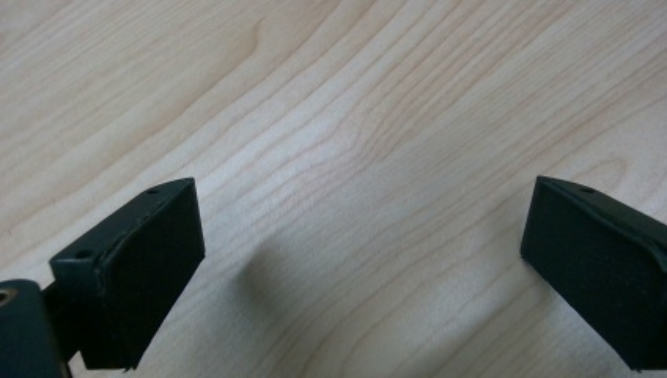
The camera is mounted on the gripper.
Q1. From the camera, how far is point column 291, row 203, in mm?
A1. 113 millimetres

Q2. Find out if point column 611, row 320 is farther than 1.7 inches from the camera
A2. yep

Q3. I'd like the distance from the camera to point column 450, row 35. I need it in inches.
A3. 5.1 inches

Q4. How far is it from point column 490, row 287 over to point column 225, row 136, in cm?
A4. 10.2 centimetres

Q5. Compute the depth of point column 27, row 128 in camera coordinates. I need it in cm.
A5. 14.4 centimetres

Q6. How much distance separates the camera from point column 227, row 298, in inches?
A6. 4.1 inches

